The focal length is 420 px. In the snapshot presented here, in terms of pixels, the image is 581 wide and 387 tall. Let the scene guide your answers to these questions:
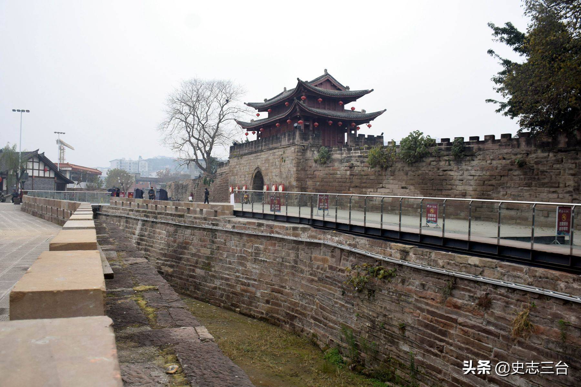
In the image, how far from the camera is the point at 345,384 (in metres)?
7.73

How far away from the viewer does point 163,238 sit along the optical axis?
51.1ft

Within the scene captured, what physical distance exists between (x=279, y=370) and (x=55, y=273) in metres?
7.14

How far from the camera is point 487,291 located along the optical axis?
20.4 feet

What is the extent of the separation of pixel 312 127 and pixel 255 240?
48.9ft

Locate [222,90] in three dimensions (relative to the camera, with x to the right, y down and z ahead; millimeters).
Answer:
(-6556, -9935, 40062)

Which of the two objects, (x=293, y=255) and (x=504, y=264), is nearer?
(x=504, y=264)

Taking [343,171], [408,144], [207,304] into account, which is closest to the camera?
[207,304]

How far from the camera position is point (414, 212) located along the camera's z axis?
9.70 metres

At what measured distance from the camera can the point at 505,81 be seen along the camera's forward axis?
13.7 meters

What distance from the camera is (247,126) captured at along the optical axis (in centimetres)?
3197

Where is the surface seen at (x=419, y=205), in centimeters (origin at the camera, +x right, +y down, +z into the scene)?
(299, 28, 966)

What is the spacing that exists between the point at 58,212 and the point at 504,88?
1640 centimetres

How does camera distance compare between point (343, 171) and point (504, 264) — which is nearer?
point (504, 264)

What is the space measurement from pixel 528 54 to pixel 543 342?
11.5 m

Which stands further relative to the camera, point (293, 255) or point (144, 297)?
point (293, 255)

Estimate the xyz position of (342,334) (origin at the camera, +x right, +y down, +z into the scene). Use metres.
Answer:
(1.11, 3.03, 8.94)

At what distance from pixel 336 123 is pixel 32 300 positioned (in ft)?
83.8

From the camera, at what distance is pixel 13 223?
46.3 ft

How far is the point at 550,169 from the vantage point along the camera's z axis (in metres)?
13.7

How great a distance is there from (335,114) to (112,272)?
22609 mm

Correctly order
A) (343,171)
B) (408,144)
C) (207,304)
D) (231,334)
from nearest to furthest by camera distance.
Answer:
(231,334), (207,304), (408,144), (343,171)

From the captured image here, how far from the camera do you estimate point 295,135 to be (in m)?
23.1
